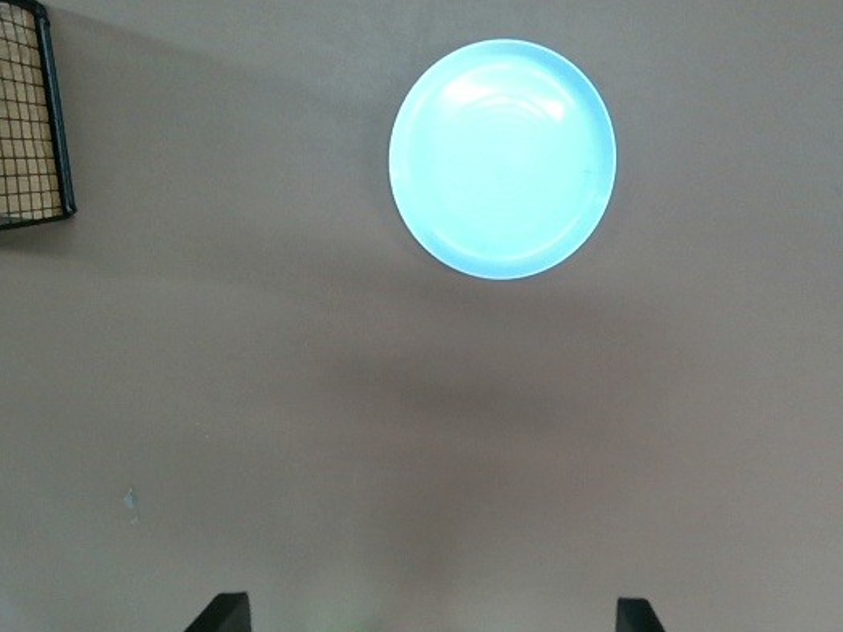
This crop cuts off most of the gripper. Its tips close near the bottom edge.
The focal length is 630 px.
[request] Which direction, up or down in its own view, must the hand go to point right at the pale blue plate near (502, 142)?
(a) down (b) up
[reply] b
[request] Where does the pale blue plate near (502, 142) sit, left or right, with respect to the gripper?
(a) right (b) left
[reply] a
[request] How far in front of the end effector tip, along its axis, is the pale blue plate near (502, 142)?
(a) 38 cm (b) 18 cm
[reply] a
